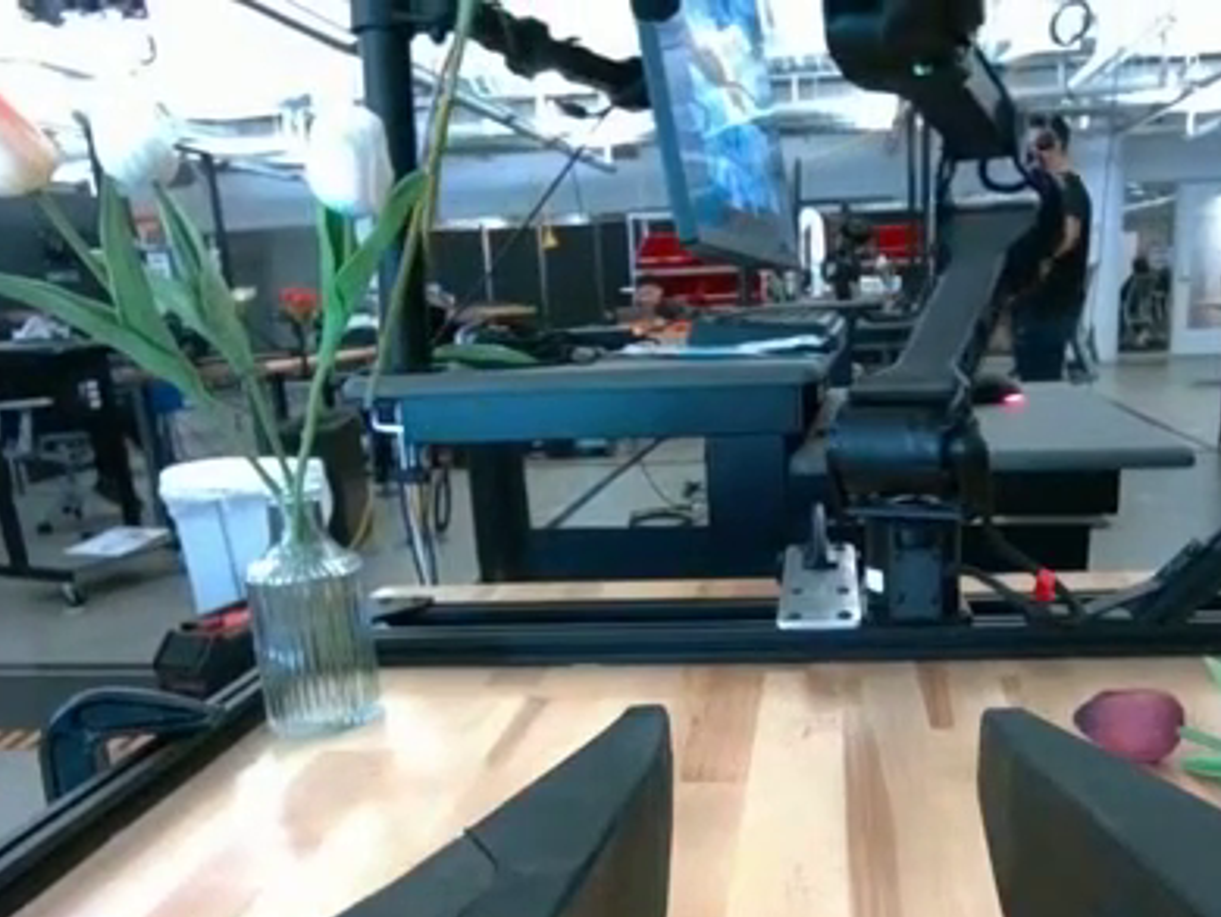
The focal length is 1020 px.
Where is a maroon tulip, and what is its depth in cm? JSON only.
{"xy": [1128, 718], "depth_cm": 45.9}
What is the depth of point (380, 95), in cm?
96.2
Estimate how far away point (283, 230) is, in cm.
487.1
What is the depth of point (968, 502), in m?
0.584
